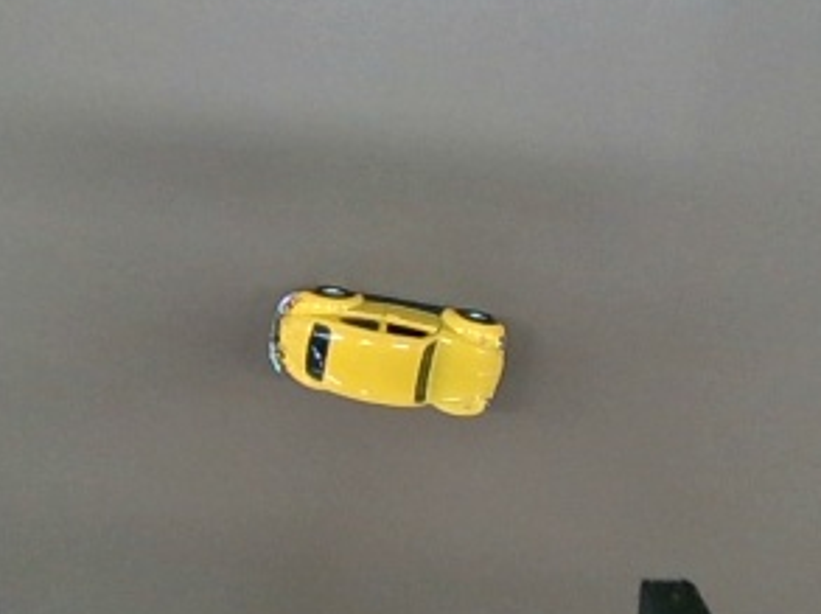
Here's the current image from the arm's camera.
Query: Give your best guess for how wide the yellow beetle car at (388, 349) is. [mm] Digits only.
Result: 47
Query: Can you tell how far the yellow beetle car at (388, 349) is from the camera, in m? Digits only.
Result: 0.487
